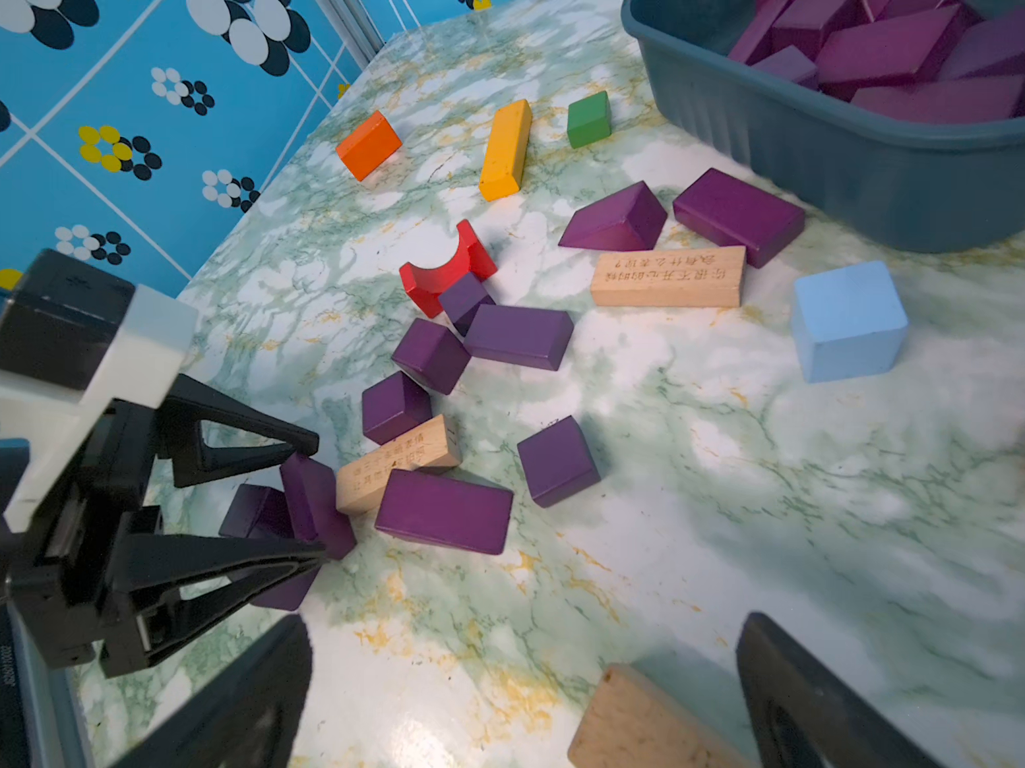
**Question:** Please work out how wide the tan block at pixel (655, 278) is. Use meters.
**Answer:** 0.03 meters

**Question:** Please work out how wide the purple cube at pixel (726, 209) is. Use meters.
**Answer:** 0.03 meters

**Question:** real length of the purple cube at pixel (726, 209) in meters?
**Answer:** 0.06 meters

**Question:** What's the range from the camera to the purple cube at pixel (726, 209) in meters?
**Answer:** 0.24 meters

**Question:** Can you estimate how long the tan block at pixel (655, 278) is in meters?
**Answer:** 0.08 meters

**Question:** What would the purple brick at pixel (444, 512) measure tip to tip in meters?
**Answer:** 0.07 meters

